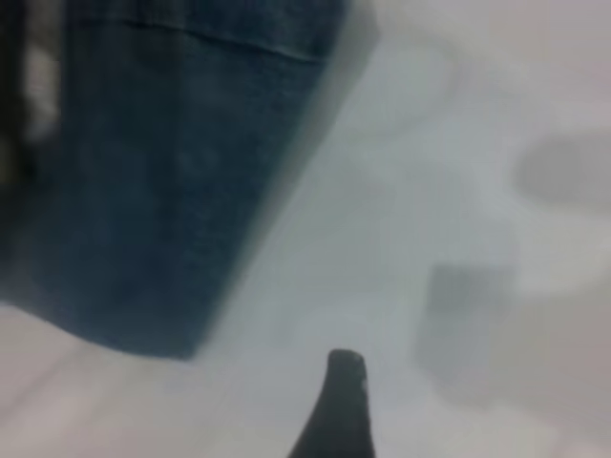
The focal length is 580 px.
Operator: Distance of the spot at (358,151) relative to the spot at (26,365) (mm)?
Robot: ~203 mm
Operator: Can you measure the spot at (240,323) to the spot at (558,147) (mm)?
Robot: ~151 mm
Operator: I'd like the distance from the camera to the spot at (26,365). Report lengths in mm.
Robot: ~301 mm
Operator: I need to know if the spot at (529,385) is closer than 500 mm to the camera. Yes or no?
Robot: Yes
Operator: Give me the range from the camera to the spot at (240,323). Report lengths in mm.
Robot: ~265 mm
